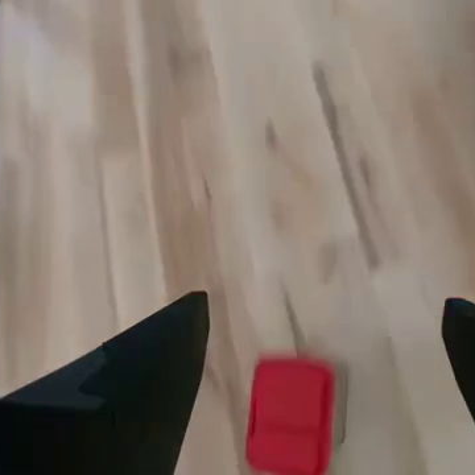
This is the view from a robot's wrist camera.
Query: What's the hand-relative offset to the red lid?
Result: Left 9 mm, down 124 mm and forward 95 mm
